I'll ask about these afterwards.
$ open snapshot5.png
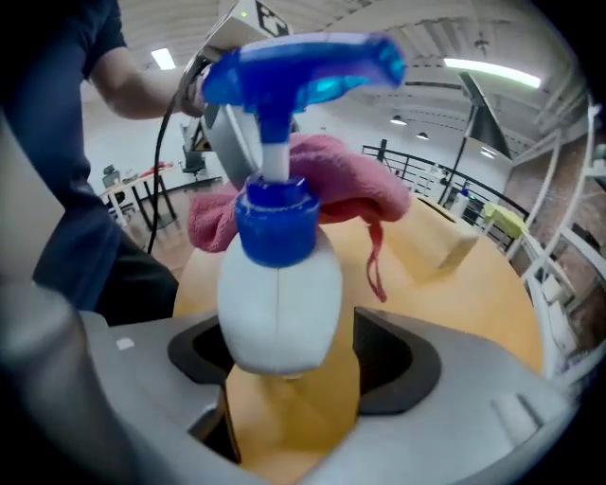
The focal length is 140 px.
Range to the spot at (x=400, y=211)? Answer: That's 7.3 cm.
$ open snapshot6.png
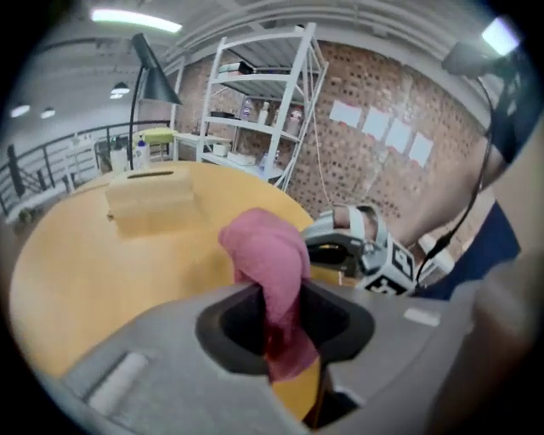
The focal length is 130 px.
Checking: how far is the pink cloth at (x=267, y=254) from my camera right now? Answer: I'd estimate 9.1 cm.
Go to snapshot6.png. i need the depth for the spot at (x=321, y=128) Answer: It's about 118.2 cm away.
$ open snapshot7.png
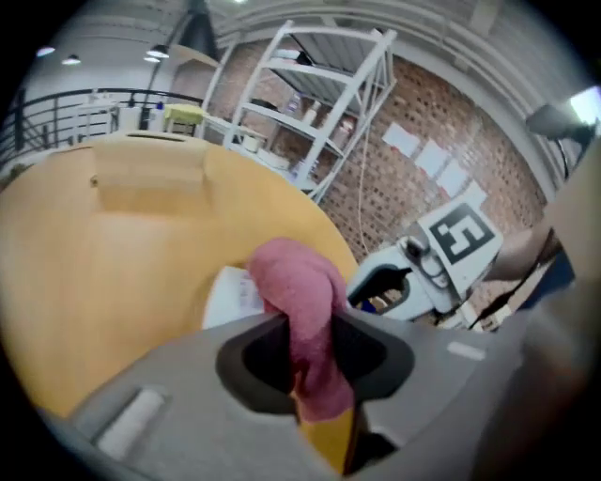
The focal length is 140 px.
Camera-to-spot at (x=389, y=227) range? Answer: The depth is 129.3 cm.
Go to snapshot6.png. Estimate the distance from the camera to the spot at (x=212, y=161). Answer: It's 122.3 cm away.
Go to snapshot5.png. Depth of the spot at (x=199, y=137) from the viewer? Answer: It's about 12.4 cm away.
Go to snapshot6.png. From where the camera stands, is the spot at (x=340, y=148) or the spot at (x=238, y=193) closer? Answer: The spot at (x=238, y=193) is closest.
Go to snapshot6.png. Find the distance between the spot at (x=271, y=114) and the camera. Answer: The depth is 131.8 cm.
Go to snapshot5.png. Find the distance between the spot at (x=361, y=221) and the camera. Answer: It's 37.3 cm away.
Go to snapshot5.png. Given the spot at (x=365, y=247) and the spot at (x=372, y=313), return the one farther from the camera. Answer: That's the spot at (x=365, y=247).
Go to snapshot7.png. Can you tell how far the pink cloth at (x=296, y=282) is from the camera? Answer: Roughly 10.2 cm from the viewpoint.
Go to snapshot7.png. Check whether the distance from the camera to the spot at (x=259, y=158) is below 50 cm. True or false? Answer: False
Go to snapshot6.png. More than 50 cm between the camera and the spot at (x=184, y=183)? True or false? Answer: False
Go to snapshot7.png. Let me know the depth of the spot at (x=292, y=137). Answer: 145.8 cm.
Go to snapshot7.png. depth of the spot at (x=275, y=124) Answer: Close to 145.6 cm.
